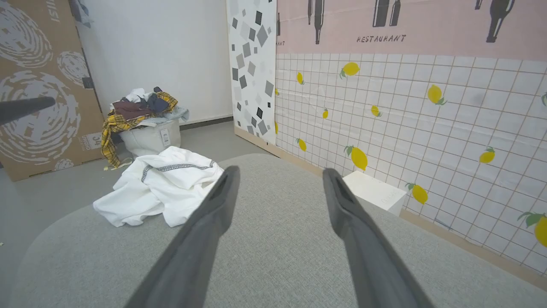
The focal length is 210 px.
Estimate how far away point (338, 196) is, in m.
0.087
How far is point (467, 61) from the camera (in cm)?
57.2
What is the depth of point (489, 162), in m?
0.586
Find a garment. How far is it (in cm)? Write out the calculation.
Location: (157, 190)
Endpoints: (128, 223), (195, 152)
Size in the image = √((195 − 128)² + (223 − 152)²) = 98 px
Actual size ≈ 17.0 cm
Distance = focal length × actual size ÷ size in the image = 210 × 17.0 ÷ 98 = 36.4 cm
